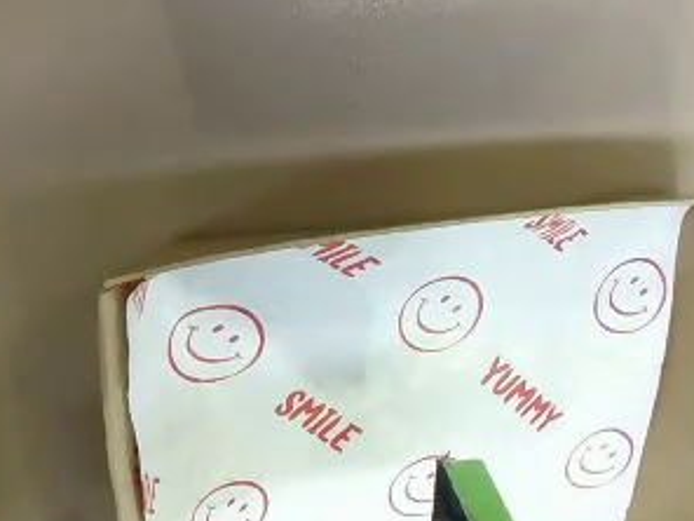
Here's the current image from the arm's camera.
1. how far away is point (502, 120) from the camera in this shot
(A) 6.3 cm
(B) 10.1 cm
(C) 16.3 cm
(C)
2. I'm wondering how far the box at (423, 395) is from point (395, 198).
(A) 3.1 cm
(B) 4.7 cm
(B)
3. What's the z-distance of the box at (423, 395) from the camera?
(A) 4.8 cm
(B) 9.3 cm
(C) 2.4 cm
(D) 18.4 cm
(D)
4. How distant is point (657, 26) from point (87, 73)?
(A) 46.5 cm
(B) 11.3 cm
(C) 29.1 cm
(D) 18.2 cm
(B)
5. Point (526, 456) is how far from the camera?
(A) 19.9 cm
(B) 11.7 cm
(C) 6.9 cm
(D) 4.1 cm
(A)
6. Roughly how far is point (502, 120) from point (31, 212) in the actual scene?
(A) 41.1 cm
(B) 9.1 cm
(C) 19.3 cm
(B)
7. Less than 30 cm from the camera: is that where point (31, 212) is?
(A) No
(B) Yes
(B)
